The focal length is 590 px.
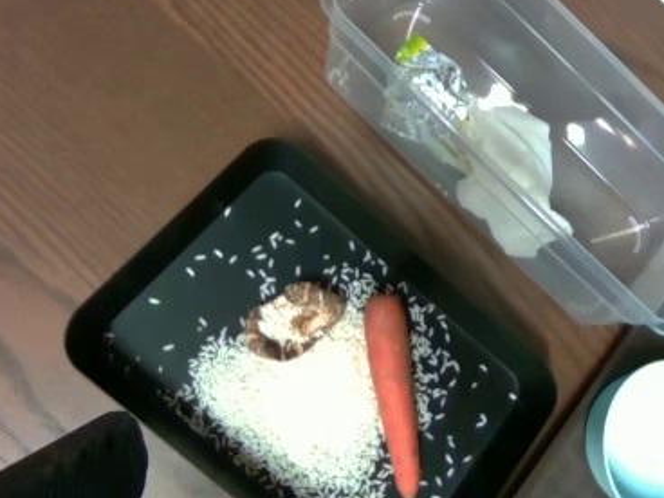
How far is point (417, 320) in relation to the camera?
42.1 centimetres

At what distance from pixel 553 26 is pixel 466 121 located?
0.300ft

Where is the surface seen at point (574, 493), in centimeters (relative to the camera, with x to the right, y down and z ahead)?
(17.8, 18.0, 41.1)

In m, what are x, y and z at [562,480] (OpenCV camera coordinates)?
(0.169, 0.170, 0.412)

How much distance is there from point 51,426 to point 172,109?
21.9 cm

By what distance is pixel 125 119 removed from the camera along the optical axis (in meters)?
0.428

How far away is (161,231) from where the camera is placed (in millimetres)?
401

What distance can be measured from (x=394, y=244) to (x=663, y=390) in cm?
23.4

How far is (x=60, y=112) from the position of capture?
42.4 centimetres

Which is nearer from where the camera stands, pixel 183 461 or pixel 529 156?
pixel 183 461

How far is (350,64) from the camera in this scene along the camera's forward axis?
0.396 metres

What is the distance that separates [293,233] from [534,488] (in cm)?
25.2

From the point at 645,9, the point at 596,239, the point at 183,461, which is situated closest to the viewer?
the point at 183,461

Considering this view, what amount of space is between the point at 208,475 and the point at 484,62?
1.196 ft

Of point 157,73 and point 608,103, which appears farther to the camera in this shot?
point 157,73

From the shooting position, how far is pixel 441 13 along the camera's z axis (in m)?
0.462

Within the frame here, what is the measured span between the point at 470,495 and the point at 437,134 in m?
0.247

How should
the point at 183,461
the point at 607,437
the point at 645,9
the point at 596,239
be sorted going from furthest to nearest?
the point at 645,9, the point at 596,239, the point at 607,437, the point at 183,461

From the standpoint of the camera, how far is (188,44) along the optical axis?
1.463ft

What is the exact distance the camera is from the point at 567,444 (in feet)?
1.372

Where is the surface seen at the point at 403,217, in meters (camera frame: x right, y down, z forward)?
(0.055, -0.024, 0.439)

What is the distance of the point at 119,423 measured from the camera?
94mm
